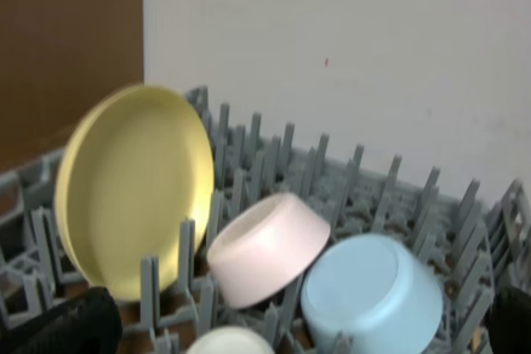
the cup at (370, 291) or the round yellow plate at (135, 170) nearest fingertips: The cup.
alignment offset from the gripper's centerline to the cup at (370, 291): Right: 5.4 cm, down: 14.1 cm.
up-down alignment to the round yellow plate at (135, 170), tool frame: Down: 8.0 cm.
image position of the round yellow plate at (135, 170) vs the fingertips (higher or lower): Higher.
